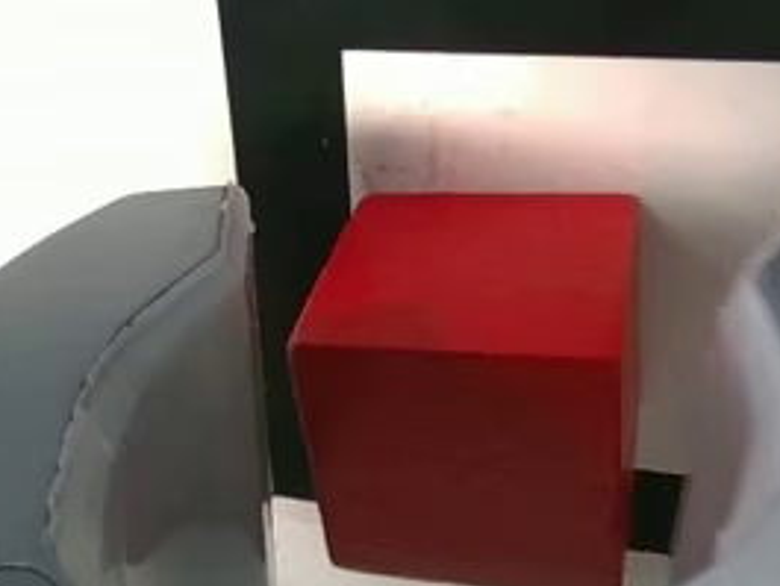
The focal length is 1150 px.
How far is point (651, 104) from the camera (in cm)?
15.3
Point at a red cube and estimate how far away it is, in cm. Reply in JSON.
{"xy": [463, 346], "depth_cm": 13.9}
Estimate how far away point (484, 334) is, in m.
0.140
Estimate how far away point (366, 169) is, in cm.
17.2
